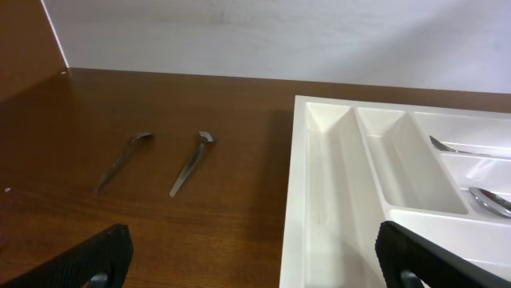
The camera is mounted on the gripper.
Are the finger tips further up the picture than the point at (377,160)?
no
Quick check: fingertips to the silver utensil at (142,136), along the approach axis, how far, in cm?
30.9
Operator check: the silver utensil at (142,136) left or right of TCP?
left
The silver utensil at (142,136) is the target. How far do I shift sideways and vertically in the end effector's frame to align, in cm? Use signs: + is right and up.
(-18.4, -9.9)
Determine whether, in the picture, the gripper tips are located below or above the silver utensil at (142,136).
below
